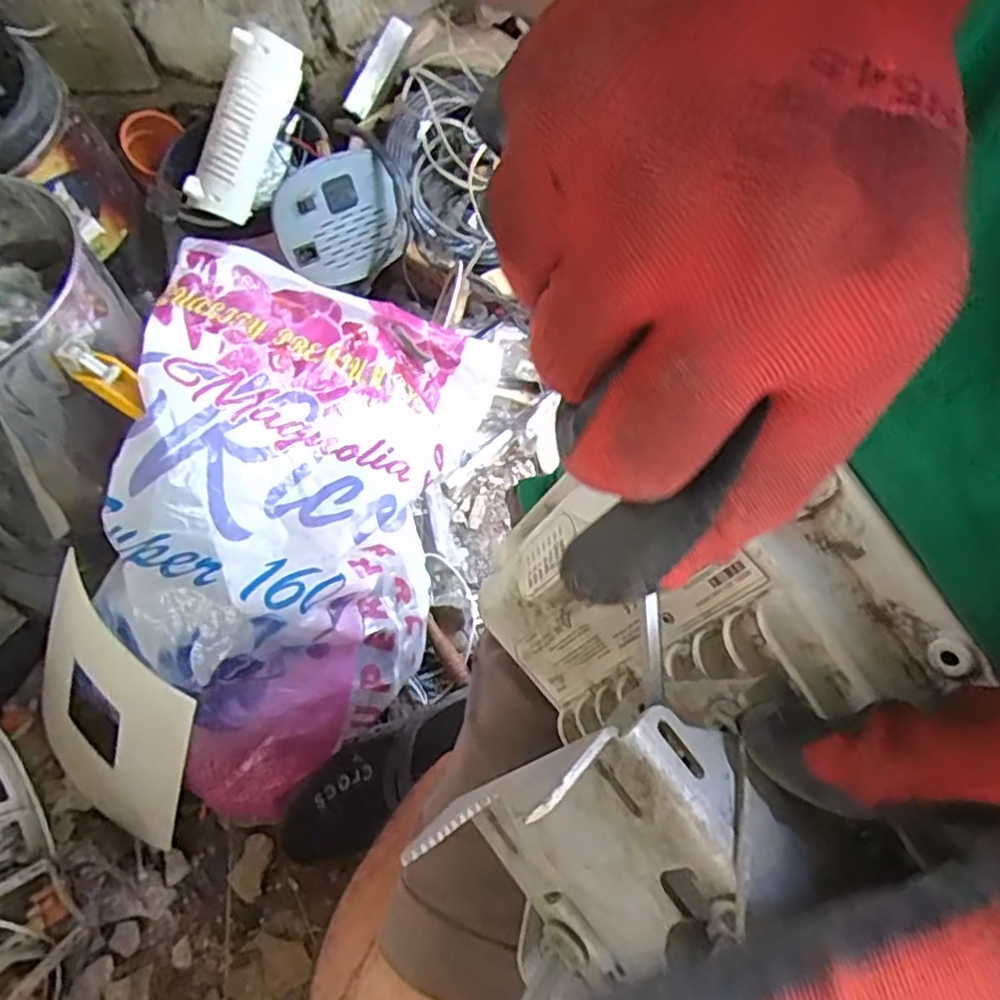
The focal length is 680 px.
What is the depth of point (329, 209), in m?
0.85
